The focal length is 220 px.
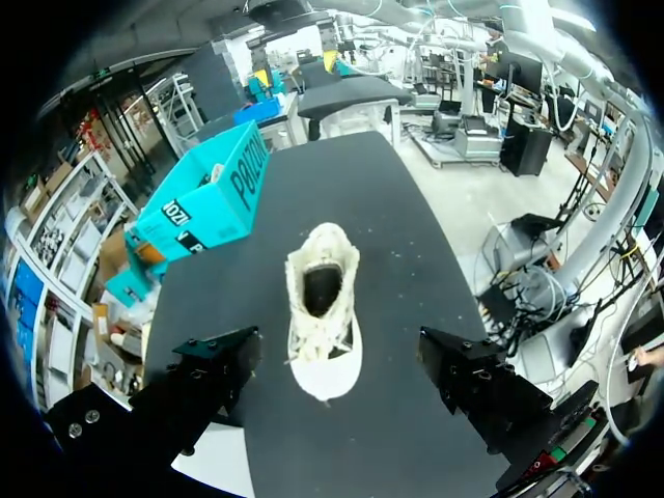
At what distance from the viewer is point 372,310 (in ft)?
1.043

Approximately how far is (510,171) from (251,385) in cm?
241.1

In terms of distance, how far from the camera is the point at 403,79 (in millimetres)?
3372

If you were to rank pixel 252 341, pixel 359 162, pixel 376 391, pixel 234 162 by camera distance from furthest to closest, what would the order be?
pixel 359 162
pixel 234 162
pixel 376 391
pixel 252 341

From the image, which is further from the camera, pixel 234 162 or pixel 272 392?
pixel 234 162

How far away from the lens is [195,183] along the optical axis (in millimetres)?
624

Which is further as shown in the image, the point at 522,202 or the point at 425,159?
the point at 425,159

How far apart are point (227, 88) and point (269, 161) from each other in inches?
49.38

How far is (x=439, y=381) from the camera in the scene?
7.6 cm

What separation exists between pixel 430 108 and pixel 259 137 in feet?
9.548

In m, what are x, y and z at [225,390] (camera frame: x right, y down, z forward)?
(-0.043, 0.052, 0.064)

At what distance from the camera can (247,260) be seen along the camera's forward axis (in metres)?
0.424

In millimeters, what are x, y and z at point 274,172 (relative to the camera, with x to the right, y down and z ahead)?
(-196, -253, 618)

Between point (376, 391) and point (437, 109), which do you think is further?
point (437, 109)

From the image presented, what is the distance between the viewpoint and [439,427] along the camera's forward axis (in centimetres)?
19.6

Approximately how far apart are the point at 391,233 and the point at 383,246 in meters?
0.033

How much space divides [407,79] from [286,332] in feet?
16.416

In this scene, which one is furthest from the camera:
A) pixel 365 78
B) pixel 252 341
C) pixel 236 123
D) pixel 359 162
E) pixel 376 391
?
pixel 365 78

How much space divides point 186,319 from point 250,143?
0.484 metres

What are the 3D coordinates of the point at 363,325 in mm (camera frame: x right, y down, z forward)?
(36, 101, 307)

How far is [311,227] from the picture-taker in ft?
1.448

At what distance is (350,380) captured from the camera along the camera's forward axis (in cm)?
23.9

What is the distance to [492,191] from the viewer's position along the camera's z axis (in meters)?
1.411
